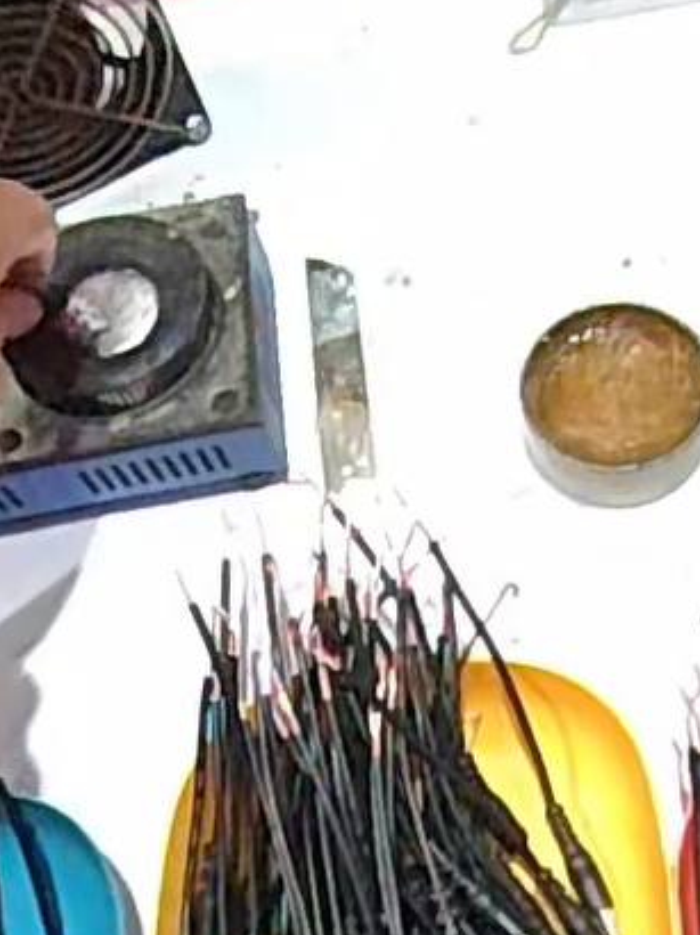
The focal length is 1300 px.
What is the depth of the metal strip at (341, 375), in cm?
47.0
